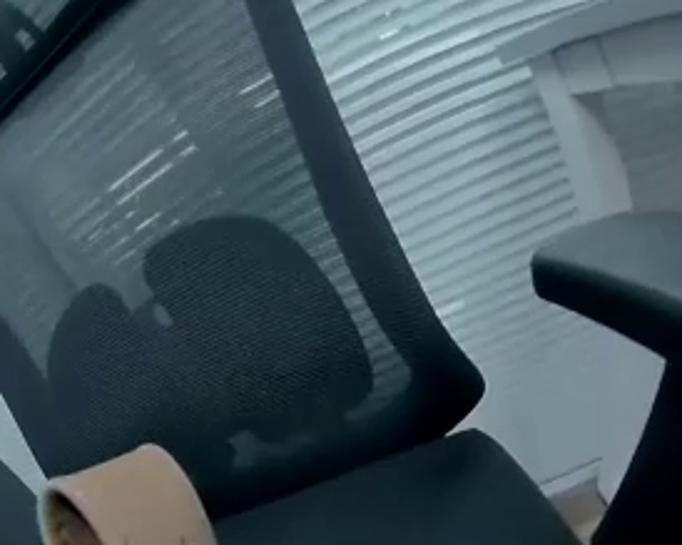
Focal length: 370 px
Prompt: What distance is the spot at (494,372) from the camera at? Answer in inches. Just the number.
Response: 23.1

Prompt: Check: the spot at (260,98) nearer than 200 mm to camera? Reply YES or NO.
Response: NO

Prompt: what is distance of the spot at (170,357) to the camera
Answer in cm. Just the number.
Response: 31.8

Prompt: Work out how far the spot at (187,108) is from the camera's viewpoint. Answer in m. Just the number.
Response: 0.327

